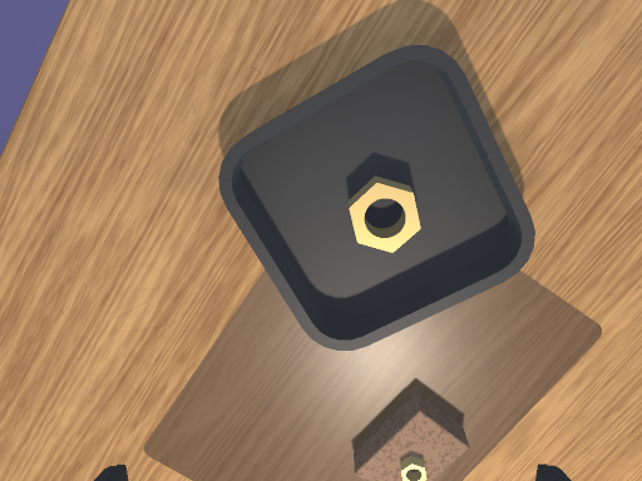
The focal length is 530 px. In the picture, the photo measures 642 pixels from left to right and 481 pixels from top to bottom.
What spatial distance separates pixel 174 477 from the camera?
0.410 meters

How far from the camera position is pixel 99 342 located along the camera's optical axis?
1.235 ft

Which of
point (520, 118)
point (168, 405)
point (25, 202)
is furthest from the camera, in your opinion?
point (168, 405)

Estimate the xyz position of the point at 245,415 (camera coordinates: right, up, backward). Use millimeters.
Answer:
(-55, -128, -389)

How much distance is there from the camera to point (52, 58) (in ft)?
1.043

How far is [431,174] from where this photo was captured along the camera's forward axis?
1.068 feet

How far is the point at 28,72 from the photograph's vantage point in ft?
4.014

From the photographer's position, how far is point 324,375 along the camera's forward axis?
1.233ft

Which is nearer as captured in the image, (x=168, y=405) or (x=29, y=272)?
(x=29, y=272)

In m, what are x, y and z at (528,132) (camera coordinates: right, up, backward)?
(0.124, 0.065, -0.318)

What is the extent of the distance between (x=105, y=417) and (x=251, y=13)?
0.992 ft

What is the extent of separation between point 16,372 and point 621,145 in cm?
43.4

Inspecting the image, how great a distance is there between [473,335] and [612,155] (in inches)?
5.58

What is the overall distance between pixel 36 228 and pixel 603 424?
41.3 cm

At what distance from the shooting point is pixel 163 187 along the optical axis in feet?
1.113

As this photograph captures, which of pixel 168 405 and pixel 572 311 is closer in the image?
pixel 572 311

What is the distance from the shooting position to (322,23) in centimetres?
30.5
